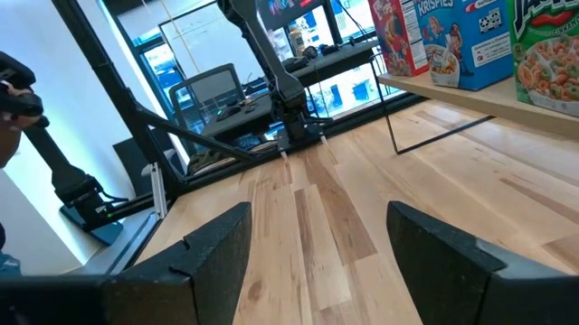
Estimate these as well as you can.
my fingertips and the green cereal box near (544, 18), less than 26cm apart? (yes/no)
yes
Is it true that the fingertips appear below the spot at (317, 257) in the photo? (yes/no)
no
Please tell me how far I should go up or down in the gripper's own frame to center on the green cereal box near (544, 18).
7.4cm up
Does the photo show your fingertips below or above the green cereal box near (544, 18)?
below
